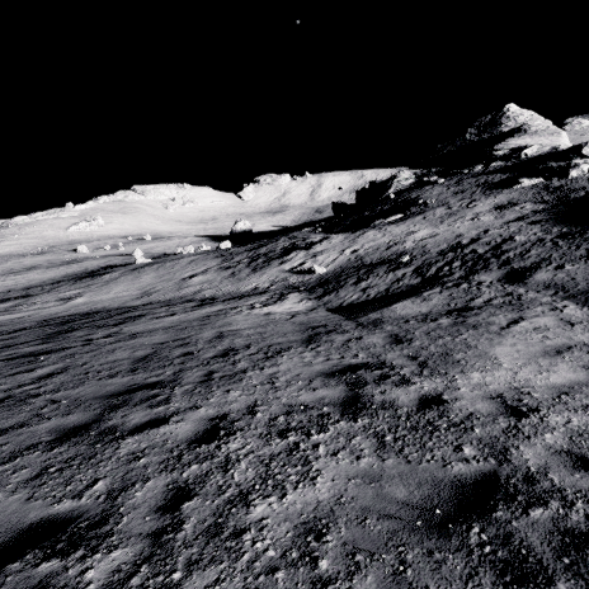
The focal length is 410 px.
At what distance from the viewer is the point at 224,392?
22.6 ft

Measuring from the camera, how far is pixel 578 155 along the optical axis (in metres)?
39.8

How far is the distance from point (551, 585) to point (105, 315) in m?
18.6

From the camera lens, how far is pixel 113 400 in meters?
6.96

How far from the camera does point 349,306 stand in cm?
1619

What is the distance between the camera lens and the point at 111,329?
1425 centimetres

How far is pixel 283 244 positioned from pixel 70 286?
1761 cm

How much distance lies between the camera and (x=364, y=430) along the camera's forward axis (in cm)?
540

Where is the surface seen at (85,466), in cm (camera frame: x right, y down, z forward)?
(-254, 209, 471)

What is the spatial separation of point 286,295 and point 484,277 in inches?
326

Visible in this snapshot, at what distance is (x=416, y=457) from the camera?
4.71 meters

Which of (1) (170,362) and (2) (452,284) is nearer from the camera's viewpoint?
(1) (170,362)

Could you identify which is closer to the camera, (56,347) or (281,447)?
(281,447)

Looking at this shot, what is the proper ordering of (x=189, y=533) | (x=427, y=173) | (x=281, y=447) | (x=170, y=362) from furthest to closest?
(x=427, y=173) > (x=170, y=362) > (x=281, y=447) > (x=189, y=533)

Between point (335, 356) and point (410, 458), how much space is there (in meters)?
4.28

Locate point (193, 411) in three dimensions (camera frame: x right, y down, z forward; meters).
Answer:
(-1.57, 1.81, 6.14)

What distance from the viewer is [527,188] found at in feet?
117

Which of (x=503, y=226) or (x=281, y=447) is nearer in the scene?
(x=281, y=447)

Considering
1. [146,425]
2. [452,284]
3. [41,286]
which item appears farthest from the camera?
[41,286]

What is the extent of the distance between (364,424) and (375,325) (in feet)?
21.1

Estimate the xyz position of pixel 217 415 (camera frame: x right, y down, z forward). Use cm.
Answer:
(-115, 180, 595)

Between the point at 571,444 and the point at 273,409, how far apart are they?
3605mm

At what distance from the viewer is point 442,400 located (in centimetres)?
635
